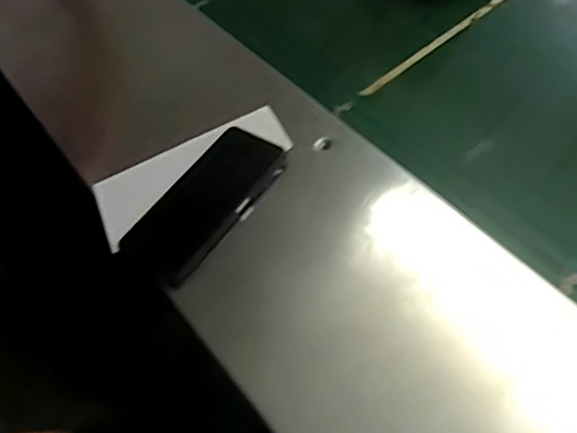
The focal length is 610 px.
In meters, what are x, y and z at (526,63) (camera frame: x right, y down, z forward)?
(0.283, -0.181, 0.679)

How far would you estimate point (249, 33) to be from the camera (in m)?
0.932

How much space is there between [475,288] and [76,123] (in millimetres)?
1625

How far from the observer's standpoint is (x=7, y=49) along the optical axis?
4.863ft

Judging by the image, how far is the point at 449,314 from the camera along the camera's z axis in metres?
0.489

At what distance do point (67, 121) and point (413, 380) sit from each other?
1.633 meters

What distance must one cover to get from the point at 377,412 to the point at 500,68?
433 mm

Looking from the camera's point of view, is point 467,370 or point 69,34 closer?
point 467,370

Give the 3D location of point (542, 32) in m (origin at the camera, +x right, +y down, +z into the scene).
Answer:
(0.309, -0.223, 0.688)

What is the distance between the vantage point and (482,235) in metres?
0.524

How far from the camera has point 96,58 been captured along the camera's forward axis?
172.3cm

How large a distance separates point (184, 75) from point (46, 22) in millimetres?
565

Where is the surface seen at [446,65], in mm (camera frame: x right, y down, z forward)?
(191, -182, 701)

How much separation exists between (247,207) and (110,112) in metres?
1.448

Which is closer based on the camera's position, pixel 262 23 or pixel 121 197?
pixel 121 197

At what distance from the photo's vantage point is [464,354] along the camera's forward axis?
469 mm

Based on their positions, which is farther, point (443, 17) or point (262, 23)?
point (262, 23)

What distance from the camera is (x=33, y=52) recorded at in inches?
61.14

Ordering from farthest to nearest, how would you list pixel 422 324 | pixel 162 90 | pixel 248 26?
1. pixel 162 90
2. pixel 248 26
3. pixel 422 324

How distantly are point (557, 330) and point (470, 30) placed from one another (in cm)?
39.8

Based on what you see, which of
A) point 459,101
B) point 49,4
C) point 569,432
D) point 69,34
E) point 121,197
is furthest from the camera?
point 69,34

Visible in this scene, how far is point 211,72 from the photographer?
6.633 ft

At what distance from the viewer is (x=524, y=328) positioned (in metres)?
0.476
